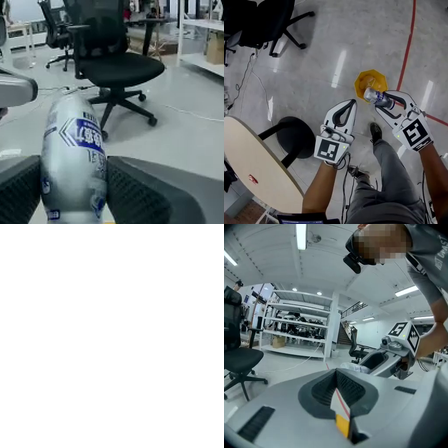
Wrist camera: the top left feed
farther from camera: the spot at <48, 104> or the spot at <59, 19>? Use a full sentence.

Seen from the camera, of the spot at <48, 104> and the spot at <59, 19> the further one is the spot at <59, 19>.

So how far away from us is the spot at <191, 75> in this picture? Use a full sentence.

The camera is separated from the spot at <191, 75> by 2.22 metres.

Does the spot at <54, 93> appear deeper in the image than the spot at <21, 91>?

yep

Tell me the distance from the viewpoint to the spot at <123, 101>. Use a full sentence.

The distance from the camera to the spot at <123, 101> is 1.37 metres.

I'd like the distance from the camera to the spot at <170, 87>. Use a full sentence.

Seen from the camera, the spot at <170, 87> lies at a depth of 1.94 metres.

Measure how far the spot at <170, 87> and the spot at <59, 19> are from each other. Use a full sentence.

Going straight from the spot at <170, 87> to the spot at <59, 19> covers 4.44 metres.

how far between the spot at <123, 101> and the spot at <21, 91>
Use a full sentence.

The estimated distance from the spot at <21, 91> to the spot at <123, 101> is 1.25 metres.

Estimate the distance that separates the spot at <54, 93> and the spot at <191, 75>. Use a full sentence.

A string stretched from the spot at <54, 93> to the spot at <191, 75> would measure 1.85 metres.

